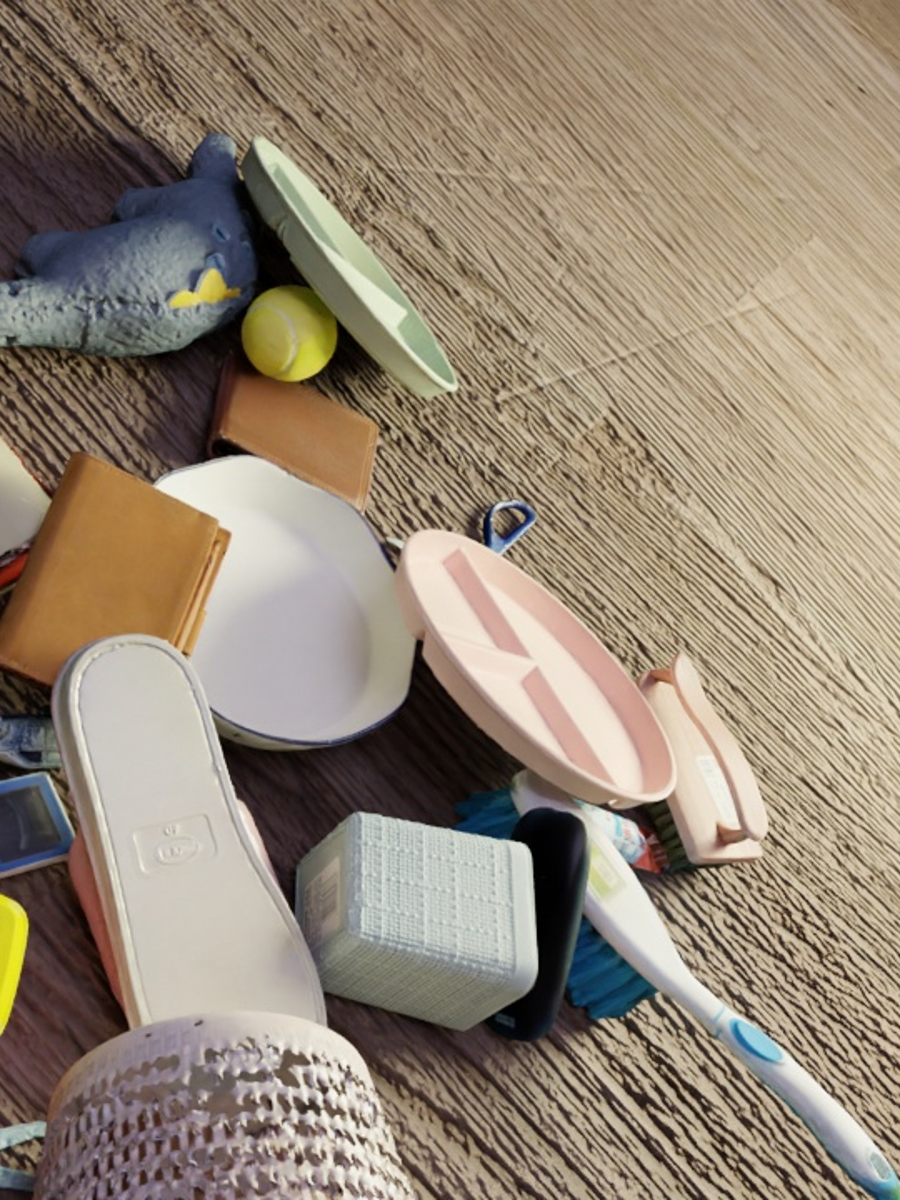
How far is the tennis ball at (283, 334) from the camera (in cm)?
104.4
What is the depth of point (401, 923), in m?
0.811
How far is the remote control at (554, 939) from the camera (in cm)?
88.2
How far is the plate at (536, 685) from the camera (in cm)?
97.7
